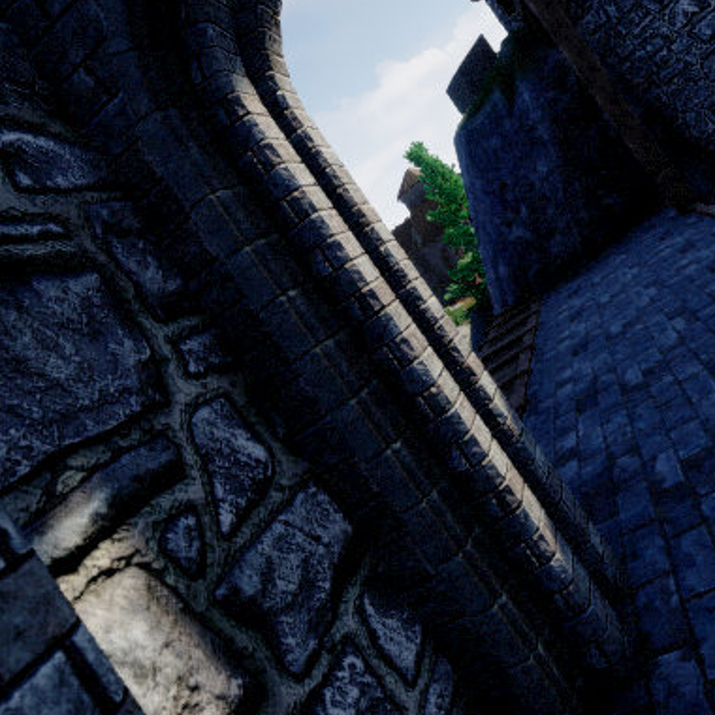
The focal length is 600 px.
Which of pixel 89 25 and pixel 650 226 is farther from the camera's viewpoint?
pixel 650 226

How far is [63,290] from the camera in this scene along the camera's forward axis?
1.86 meters

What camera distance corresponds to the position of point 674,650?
2108 millimetres

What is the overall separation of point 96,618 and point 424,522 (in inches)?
37.2

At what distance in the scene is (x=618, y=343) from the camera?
5.31 meters

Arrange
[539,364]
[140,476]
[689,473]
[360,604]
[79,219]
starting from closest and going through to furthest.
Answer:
[140,476]
[79,219]
[360,604]
[689,473]
[539,364]

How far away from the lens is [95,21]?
217cm

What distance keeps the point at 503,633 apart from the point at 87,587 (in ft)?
4.08

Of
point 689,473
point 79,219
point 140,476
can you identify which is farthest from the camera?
point 689,473

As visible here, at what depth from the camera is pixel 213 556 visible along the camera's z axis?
1822 mm

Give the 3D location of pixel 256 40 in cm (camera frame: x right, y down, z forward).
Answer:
(-40, -127, 229)

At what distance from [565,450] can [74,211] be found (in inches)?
130

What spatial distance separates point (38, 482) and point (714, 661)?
2.03 meters

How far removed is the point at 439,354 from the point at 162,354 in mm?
1034

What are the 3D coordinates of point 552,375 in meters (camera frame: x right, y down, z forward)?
(1.91, 0.14, 5.79)

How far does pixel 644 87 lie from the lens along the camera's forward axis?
11.0 m

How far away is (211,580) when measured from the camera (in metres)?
1.78

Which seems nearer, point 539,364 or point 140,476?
point 140,476

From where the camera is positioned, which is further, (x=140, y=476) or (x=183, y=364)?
(x=183, y=364)

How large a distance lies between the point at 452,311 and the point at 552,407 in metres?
39.7

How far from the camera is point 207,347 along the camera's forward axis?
7.44 ft

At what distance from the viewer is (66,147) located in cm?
220

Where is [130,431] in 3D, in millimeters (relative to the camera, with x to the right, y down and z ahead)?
(-633, 194, 1805)
